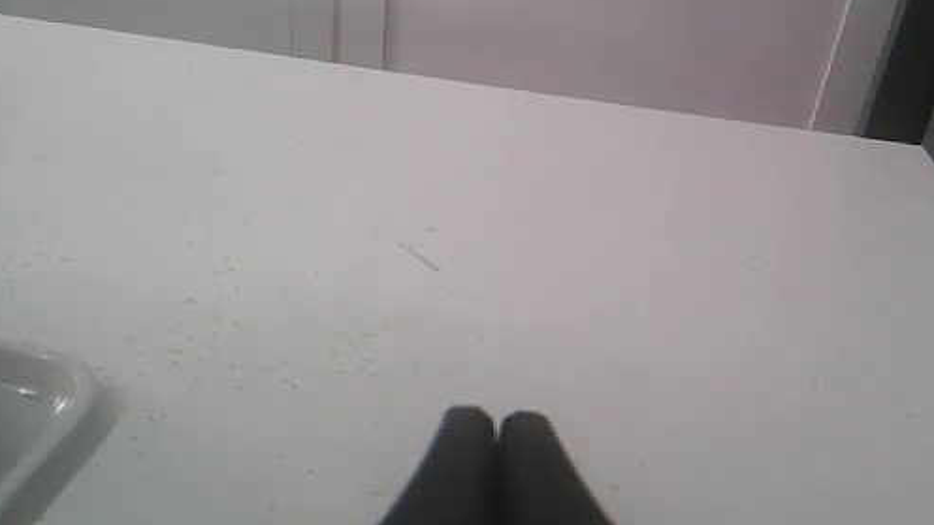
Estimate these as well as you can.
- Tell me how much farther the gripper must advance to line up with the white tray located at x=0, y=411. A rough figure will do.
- Estimated 23 centimetres.
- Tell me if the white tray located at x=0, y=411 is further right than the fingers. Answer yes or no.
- no
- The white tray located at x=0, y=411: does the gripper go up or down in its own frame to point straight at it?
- Go down.
